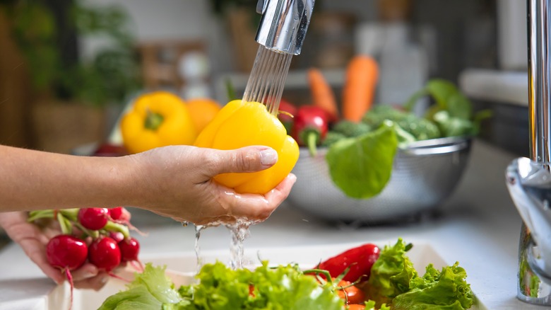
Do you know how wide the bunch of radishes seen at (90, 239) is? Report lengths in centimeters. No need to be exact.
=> The true width of the bunch of radishes seen at (90, 239) is 12 centimeters.
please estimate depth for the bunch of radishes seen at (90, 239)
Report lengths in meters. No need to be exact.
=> Seen from the camera, the bunch of radishes seen at (90, 239) lies at a depth of 1.13 meters.
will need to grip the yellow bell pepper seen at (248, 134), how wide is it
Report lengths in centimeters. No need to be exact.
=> To fit around the yellow bell pepper seen at (248, 134), the fingers should spread 8 centimeters.
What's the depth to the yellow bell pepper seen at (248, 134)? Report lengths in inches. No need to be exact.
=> In this image, the depth of the yellow bell pepper seen at (248, 134) is roughly 40 inches.
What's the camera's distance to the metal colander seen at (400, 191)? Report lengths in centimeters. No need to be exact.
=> In this image, the depth of the metal colander seen at (400, 191) is roughly 131 centimeters.
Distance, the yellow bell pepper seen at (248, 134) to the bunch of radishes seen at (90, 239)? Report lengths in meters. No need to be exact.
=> The estimated distance from the bunch of radishes seen at (90, 239) to the yellow bell pepper seen at (248, 134) is 0.23 meters.
